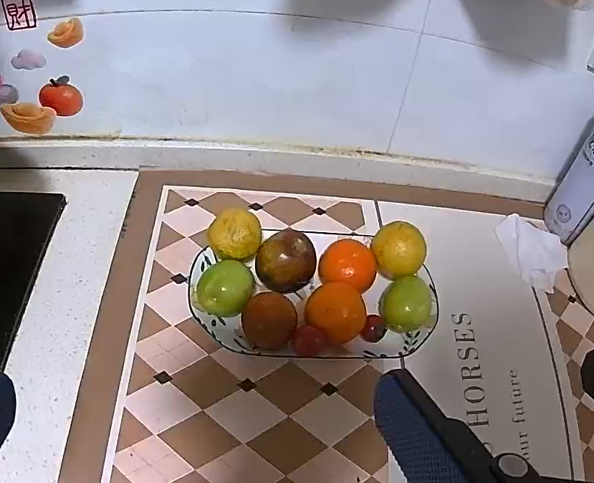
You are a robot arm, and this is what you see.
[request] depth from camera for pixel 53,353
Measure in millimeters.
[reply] 392
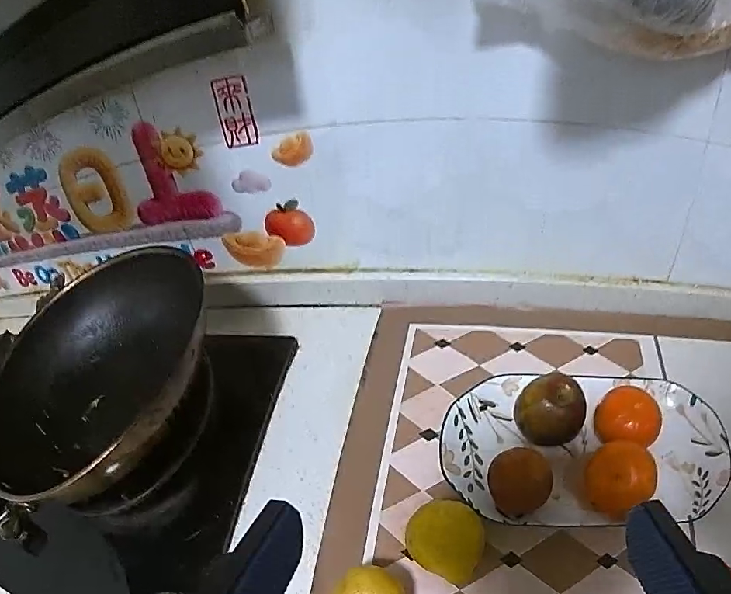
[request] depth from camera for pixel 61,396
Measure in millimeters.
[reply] 475
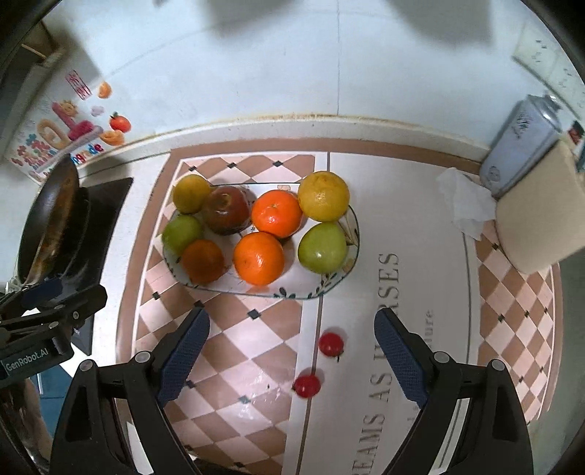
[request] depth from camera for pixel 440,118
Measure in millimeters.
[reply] 272
